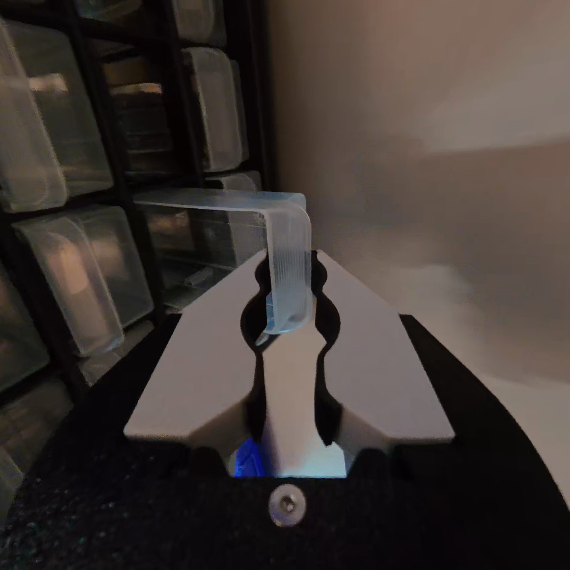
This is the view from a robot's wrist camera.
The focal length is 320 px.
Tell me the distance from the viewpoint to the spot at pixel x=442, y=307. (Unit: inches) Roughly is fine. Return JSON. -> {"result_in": 8}
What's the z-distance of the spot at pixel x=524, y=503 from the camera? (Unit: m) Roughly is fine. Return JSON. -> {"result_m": 0.05}
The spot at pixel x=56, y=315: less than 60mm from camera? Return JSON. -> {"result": false}
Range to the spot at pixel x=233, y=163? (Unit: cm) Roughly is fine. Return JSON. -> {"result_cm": 18}
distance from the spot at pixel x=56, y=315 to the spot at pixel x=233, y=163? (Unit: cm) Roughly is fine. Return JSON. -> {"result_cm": 11}
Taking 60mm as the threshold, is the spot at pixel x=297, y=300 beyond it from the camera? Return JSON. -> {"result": true}
